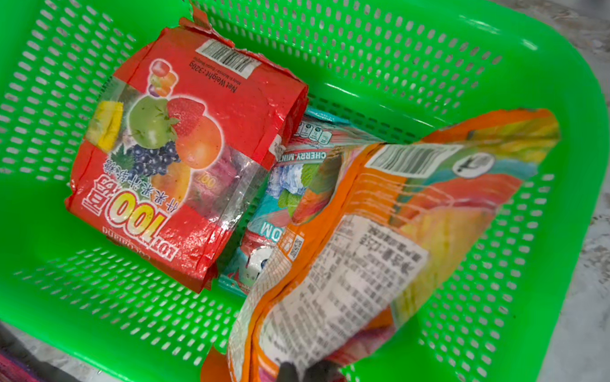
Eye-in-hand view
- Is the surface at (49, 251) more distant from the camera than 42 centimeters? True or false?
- False.
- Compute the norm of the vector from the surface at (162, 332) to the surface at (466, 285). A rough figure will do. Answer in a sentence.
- It's about 21 centimeters.
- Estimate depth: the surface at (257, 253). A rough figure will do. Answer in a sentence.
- That's 24 centimeters.
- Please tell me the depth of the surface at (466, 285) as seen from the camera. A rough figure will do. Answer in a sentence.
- The depth is 21 centimeters.
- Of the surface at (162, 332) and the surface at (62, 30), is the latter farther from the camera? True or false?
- True.
